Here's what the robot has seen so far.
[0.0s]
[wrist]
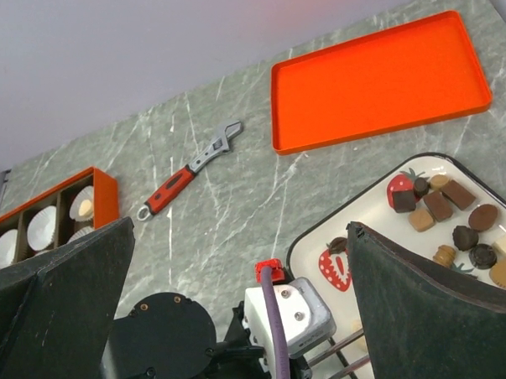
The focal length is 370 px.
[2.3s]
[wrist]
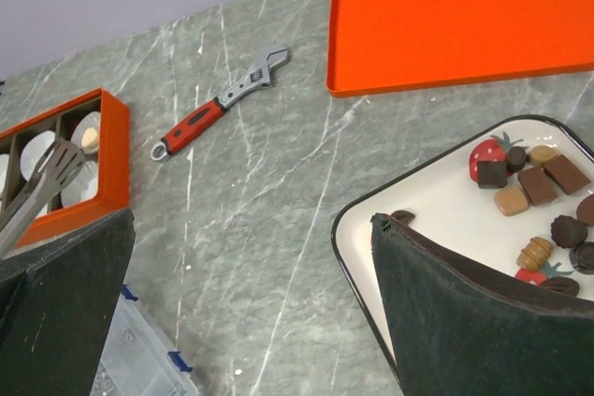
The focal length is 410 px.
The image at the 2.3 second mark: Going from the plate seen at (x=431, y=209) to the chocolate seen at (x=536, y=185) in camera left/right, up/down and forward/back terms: 85 mm to the right, 27 mm up and 43 mm back.
